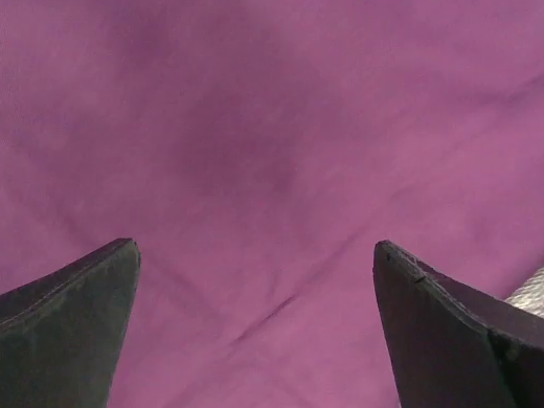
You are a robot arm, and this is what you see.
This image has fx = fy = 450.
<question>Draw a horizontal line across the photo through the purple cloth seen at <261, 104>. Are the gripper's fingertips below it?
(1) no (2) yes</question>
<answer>2</answer>
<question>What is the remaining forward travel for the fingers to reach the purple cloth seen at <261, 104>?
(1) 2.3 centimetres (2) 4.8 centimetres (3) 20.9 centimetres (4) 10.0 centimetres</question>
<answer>4</answer>
